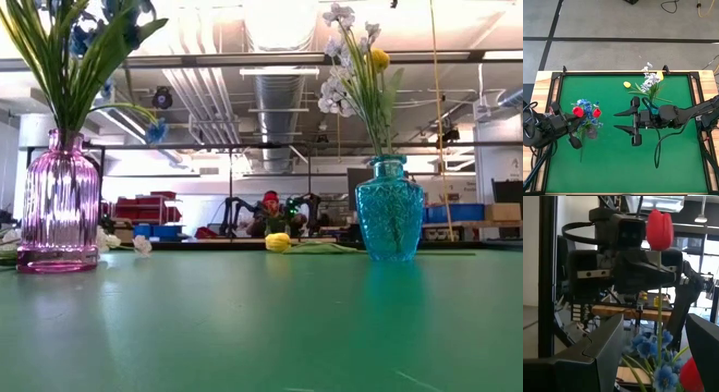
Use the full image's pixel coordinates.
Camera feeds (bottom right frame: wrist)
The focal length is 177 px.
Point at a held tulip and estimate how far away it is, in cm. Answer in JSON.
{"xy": [659, 228], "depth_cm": 19.9}
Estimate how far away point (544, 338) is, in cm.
50.4
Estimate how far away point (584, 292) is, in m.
0.237
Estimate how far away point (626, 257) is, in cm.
23.2
